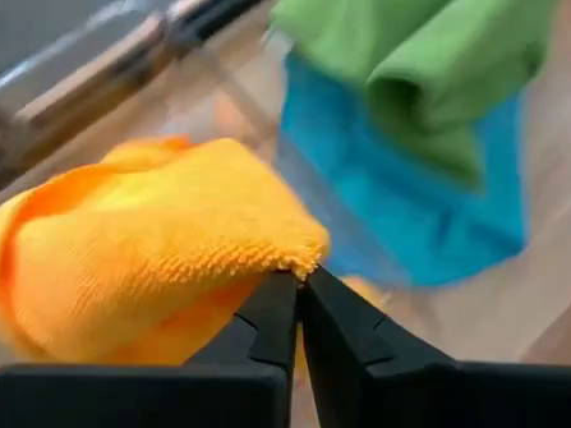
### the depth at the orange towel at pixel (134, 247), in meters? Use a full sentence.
The orange towel at pixel (134, 247) is at a depth of 0.108 m.

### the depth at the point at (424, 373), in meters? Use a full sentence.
The point at (424, 373) is at a depth of 0.045 m.

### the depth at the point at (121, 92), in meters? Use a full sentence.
The point at (121, 92) is at a depth of 0.308 m.

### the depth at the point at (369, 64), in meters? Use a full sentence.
The point at (369, 64) is at a depth of 0.256 m.

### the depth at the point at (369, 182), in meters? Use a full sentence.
The point at (369, 182) is at a depth of 0.291 m.

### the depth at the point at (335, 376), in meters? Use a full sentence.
The point at (335, 376) is at a depth of 0.074 m.

